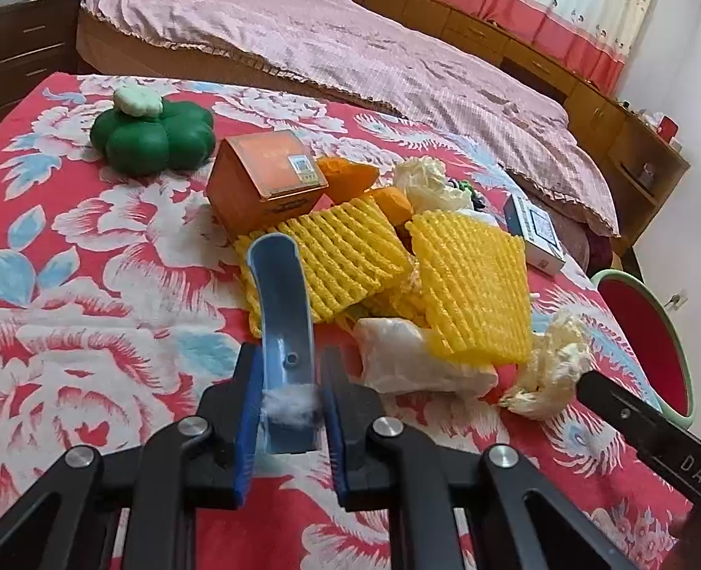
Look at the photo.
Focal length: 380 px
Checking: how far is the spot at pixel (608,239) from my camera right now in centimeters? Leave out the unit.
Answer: 72.4
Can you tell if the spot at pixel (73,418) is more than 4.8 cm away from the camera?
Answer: yes
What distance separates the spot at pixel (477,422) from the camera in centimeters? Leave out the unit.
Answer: 18.2
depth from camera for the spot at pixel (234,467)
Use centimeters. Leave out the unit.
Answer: 6.8
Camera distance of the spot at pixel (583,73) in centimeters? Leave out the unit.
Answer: 234.1
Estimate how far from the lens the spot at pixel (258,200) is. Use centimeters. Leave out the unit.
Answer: 16.9
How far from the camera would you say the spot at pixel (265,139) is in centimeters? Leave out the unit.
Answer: 18.5
